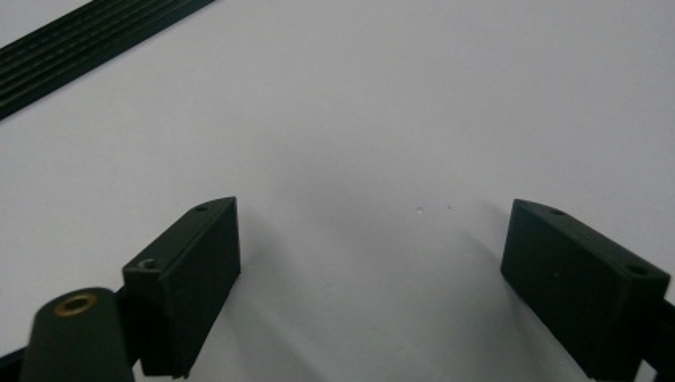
Do you think the spot at pixel 534,360 or the spot at pixel 206,245 is closer to the camera? Answer in a sentence.
Answer: The nearer one is the spot at pixel 206,245.
quick q: the spot at pixel 19,81 under 10 inches from the cam?
Answer: Yep.
Less than 8.2 inches from the camera: is that where the spot at pixel 29,93 is?
Answer: Yep.
Estimate depth: the spot at pixel 308,217. Tell me briefly.
Answer: About 4.4 inches.
